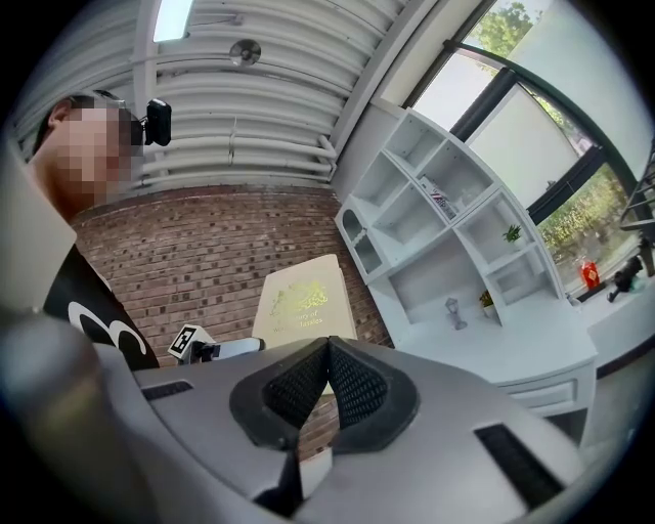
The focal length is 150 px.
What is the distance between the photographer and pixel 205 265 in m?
0.852

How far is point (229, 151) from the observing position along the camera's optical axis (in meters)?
1.038

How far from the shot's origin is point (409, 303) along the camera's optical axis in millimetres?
1139

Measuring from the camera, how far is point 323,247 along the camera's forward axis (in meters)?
1.326

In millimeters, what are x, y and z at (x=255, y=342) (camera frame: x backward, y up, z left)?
(-187, -112, 101)

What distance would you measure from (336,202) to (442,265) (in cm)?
129.9

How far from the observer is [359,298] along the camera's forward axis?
120.6 centimetres

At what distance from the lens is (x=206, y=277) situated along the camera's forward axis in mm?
822

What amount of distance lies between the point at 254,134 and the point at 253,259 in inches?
49.68

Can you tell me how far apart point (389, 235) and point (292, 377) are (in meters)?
1.122

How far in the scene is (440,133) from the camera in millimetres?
522

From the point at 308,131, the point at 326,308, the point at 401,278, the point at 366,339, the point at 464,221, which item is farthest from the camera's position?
the point at 308,131

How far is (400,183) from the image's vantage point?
1026mm

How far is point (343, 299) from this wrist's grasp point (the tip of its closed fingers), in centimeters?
11.0

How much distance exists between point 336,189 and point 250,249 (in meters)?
1.308

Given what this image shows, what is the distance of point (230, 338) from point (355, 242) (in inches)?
41.24

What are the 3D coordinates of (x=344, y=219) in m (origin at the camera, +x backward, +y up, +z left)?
(-1.264, 0.342, -0.131)

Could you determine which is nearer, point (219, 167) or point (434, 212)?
point (434, 212)

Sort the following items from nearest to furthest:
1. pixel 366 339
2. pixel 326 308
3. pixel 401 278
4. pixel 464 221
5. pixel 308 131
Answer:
pixel 326 308, pixel 464 221, pixel 366 339, pixel 401 278, pixel 308 131

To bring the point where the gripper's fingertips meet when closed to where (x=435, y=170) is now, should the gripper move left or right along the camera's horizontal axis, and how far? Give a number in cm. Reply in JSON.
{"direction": "right", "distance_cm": 59.1}

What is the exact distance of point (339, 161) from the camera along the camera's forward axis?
1.698m

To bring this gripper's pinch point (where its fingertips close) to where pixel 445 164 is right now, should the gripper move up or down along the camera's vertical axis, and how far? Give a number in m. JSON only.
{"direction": "up", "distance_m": 0.583}

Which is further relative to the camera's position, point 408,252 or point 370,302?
point 370,302

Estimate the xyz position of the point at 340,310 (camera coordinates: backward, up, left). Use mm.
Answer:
(-201, -67, -15)

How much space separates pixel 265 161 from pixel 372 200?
100.6cm

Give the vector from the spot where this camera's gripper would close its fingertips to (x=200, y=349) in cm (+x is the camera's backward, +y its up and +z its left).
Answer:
(-7.0, -8.3, 18.9)
